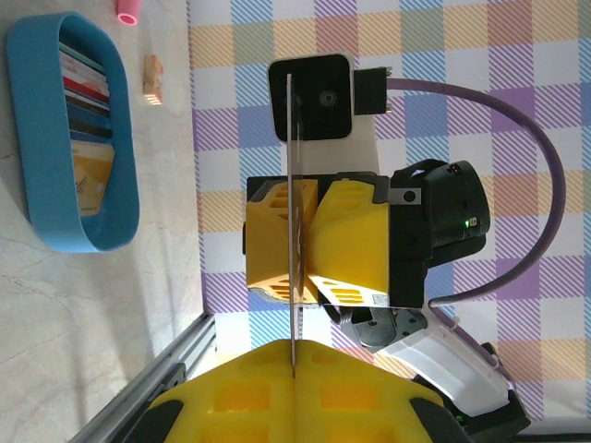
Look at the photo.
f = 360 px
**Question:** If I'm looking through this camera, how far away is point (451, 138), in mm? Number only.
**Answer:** 751

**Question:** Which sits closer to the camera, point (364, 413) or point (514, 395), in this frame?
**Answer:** point (364, 413)

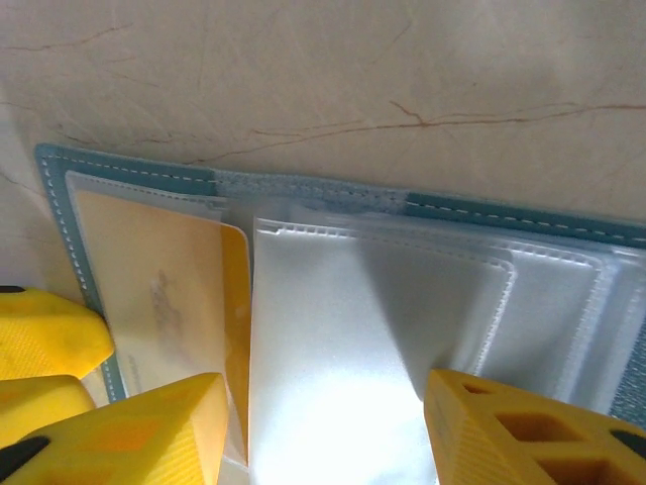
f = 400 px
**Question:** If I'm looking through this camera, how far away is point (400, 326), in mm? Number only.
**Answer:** 87

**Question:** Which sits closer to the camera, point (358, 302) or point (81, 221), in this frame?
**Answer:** point (358, 302)

